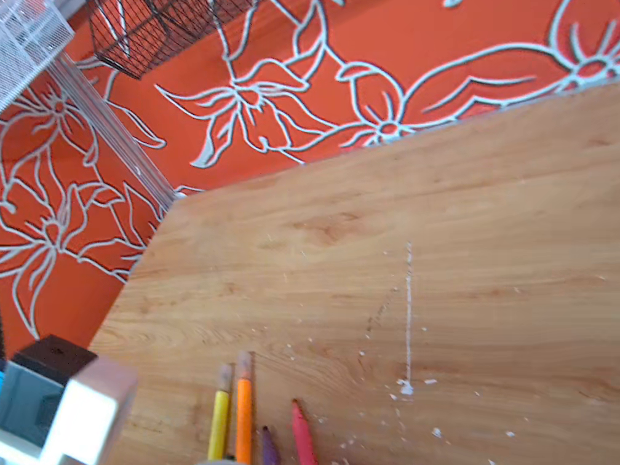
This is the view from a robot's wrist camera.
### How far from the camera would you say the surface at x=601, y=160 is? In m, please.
It's 0.477 meters away.

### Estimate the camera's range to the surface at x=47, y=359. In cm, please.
It's 13.9 centimeters away.

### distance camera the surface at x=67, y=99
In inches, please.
The surface at x=67, y=99 sits about 29.6 inches away.

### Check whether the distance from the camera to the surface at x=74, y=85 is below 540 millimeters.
nope

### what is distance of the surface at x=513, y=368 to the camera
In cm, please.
Depth: 36.9 centimeters.

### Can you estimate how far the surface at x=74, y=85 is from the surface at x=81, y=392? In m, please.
Just about 0.790 meters.

